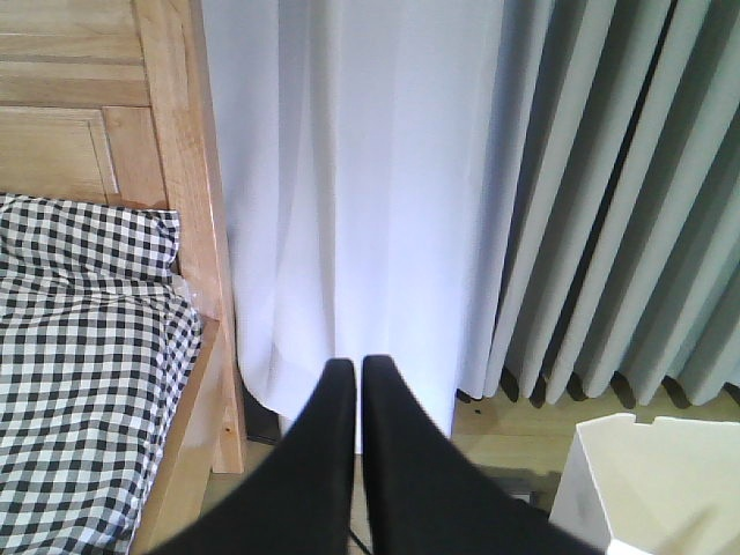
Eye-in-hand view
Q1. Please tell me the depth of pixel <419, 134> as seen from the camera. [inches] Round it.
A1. 34 in

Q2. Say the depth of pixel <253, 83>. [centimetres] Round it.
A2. 86 cm

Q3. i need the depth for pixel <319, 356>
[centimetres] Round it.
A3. 100 cm

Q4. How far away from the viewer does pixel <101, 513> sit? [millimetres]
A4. 526 mm

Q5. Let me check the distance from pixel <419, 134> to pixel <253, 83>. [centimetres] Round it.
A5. 26 cm

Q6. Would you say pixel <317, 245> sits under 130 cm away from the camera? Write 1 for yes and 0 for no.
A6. 1

